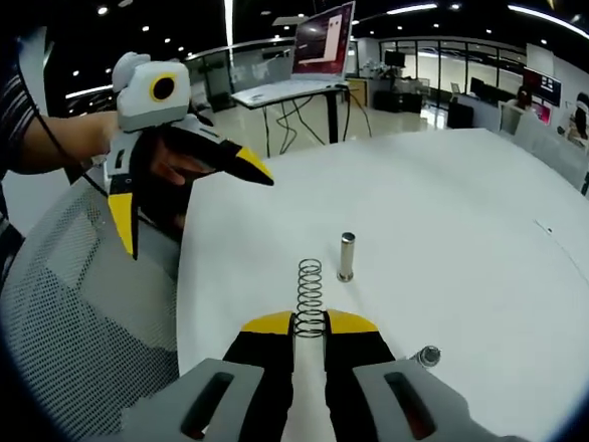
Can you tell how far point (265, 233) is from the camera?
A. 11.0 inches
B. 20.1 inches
A
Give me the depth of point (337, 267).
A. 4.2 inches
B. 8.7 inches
B
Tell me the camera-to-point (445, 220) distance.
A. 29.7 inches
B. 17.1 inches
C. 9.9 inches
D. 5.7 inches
C
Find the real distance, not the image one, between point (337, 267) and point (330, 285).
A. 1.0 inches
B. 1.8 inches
A
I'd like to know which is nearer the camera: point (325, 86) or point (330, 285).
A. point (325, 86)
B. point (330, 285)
B
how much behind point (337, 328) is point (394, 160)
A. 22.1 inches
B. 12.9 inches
B
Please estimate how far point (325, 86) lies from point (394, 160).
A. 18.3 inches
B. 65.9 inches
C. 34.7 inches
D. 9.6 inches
D
